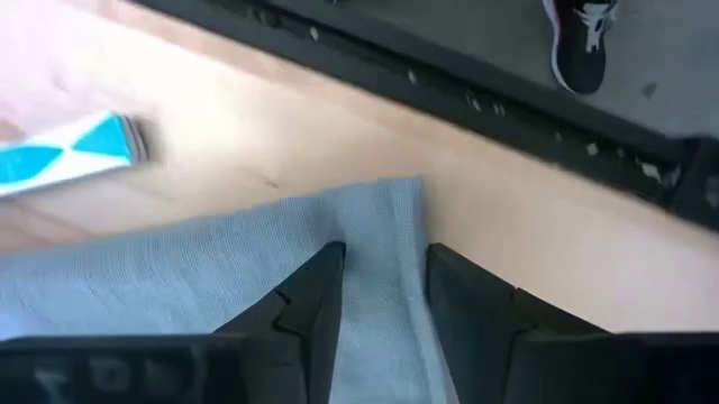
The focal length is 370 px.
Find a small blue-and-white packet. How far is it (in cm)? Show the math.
Position in the image: (67, 157)
Opposite edges: (63, 128), (75, 177)
Size in the image = √((75 - 63)² + (177 - 128)²) = 50 px
Real size ≈ 1.5 cm
Distance from the camera = focal length · real size / size in the image = 370 · 1.5 / 50 = 11.1 cm
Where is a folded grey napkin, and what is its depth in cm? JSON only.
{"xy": [225, 264], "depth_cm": 11.0}
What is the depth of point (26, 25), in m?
0.111
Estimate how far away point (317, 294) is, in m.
0.073
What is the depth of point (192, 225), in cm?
11.1
